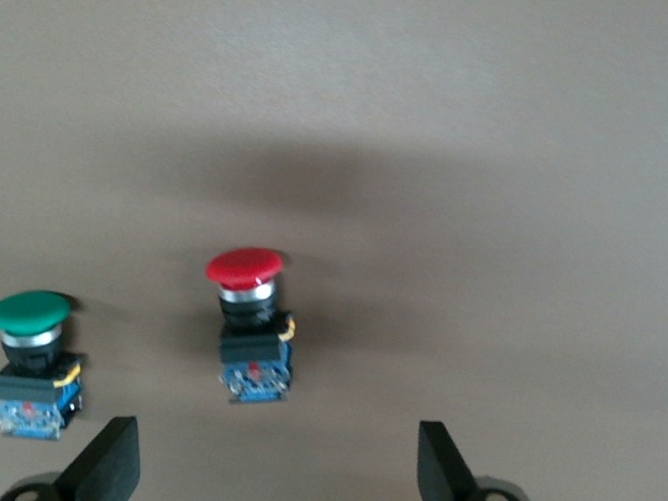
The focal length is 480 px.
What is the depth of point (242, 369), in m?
0.250
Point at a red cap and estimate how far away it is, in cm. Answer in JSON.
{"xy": [241, 269], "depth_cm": 23.6}
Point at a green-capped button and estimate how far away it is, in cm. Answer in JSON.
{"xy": [30, 312], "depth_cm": 24.7}
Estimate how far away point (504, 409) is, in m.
0.284
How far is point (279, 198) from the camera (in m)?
0.251
